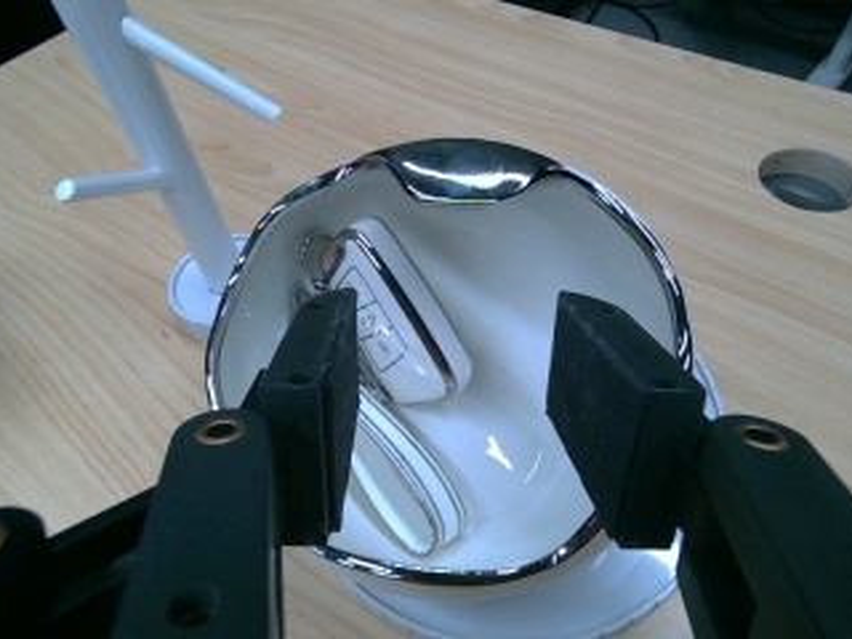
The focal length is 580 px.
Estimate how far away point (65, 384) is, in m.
0.270
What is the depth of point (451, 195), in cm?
15.1
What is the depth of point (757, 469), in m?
0.063
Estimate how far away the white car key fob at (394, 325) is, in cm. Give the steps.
True size ≈ 6.4 cm
Endpoints: (342, 232), (435, 399)
Size in the image = √((435 - 342)² + (399 - 232)²) = 191 px
Depth = focal length × true size / size in the image = 580 × 6.4 / 191 = 19.4 cm
